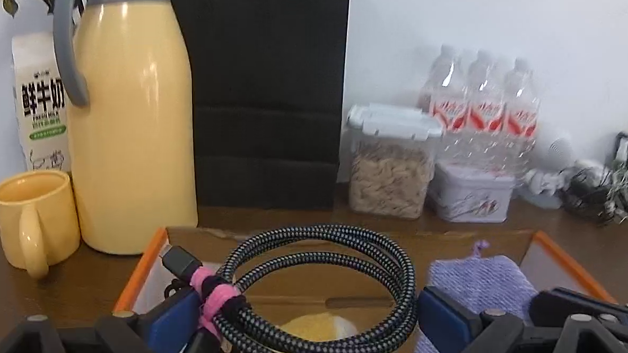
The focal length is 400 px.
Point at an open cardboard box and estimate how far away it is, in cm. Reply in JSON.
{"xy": [539, 267], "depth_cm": 31.1}
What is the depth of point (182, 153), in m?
0.40
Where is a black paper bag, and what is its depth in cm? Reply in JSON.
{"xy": [266, 80], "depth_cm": 46.3}
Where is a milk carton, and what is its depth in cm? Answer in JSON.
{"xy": [41, 101], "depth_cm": 39.8}
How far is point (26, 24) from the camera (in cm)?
51.0
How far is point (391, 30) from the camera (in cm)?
54.4
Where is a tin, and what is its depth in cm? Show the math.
Position in the image: (473, 196)
Opposite edges: (464, 223), (477, 169)
Size in the image = √((477 - 464)² + (223 - 169)²) = 56 px
Physical size ≈ 7.4 cm
Distance from the camera = focal length × physical size / size in the image = 400 × 7.4 / 56 = 52.9 cm
